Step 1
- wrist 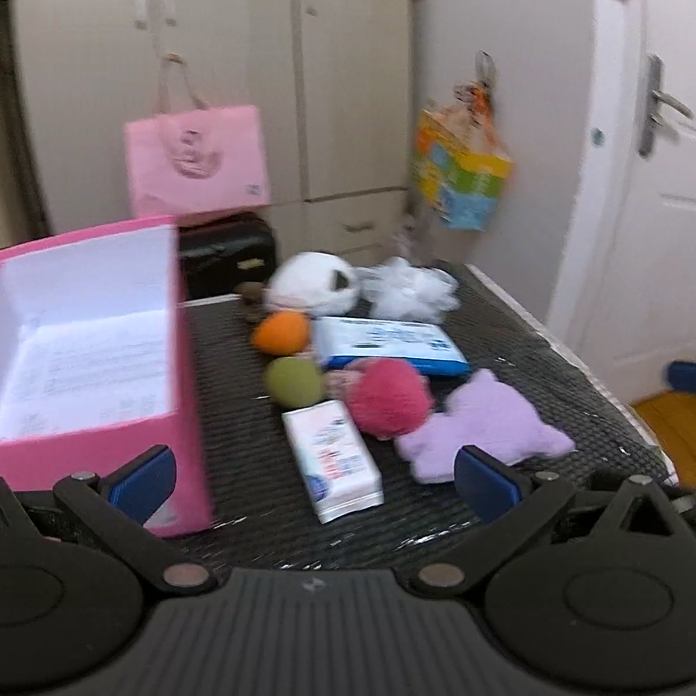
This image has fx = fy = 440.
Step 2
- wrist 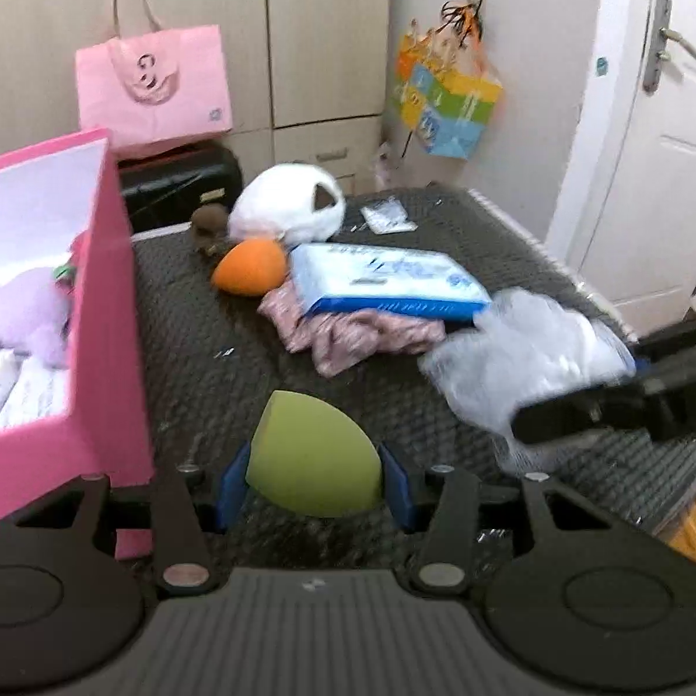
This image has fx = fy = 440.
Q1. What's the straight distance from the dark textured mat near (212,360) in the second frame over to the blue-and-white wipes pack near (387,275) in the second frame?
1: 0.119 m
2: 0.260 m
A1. 1

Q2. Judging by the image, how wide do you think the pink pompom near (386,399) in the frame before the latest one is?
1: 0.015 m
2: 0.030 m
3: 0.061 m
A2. 3

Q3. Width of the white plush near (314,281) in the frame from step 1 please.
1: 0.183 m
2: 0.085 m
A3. 2

